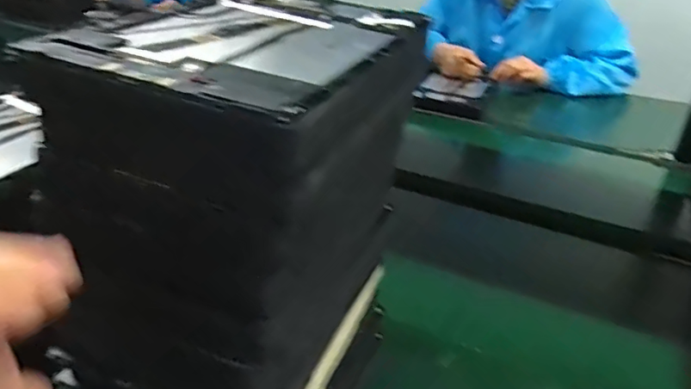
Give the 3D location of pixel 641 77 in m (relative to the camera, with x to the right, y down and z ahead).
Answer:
(0.971, -0.387, 1.822)

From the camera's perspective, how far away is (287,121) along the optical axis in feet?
0.710

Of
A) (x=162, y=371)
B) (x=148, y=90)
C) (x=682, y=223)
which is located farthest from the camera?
(x=682, y=223)

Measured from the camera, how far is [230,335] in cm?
28.1

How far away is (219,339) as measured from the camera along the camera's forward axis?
28.6 cm

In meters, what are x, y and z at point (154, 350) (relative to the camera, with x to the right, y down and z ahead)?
(-0.107, 0.087, 0.310)

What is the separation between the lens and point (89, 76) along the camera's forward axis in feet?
0.780

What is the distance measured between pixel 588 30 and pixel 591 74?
156mm

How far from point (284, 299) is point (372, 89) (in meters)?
0.125

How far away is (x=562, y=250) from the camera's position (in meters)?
1.058

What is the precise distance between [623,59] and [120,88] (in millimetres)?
1415

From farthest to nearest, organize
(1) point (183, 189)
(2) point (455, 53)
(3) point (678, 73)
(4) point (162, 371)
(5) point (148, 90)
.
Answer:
(3) point (678, 73)
(2) point (455, 53)
(4) point (162, 371)
(1) point (183, 189)
(5) point (148, 90)

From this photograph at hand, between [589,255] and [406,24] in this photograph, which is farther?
[589,255]

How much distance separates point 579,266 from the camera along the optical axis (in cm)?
105.4

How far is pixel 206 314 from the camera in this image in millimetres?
278

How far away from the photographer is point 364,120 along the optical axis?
1.021 ft

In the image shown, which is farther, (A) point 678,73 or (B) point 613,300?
(A) point 678,73

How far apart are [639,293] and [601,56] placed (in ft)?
2.099

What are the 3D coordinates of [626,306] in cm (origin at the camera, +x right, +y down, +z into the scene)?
(51.5, 20.5, 103.3)

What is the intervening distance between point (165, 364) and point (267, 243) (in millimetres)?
111

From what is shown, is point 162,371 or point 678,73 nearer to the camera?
point 162,371

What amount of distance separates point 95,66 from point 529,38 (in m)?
1.428

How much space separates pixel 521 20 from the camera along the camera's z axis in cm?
145.8
